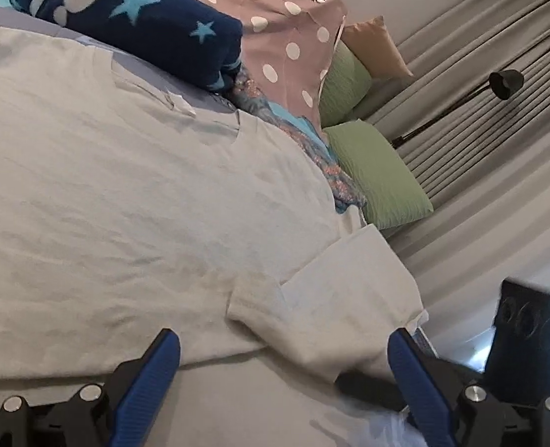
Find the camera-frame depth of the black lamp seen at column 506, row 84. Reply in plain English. Close to 880 millimetres.
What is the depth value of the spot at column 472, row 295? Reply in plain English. The spot at column 472, row 295 sits about 1081 millimetres away.
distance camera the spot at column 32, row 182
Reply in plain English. The spot at column 32, row 182 sits about 106 millimetres away.
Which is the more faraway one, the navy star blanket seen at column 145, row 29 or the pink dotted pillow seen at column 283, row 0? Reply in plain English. The pink dotted pillow sits farther back.
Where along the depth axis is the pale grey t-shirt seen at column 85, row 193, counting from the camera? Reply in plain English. Approximately 129 millimetres.
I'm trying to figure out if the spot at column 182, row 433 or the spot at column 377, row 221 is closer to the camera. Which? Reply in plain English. Closer: the spot at column 182, row 433
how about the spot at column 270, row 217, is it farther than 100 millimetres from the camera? yes
